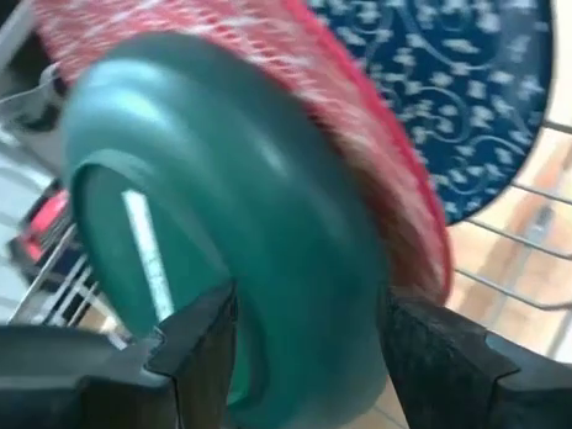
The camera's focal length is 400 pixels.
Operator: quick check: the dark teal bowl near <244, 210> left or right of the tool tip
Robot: left
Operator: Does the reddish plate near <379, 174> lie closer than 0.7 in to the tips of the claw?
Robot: no
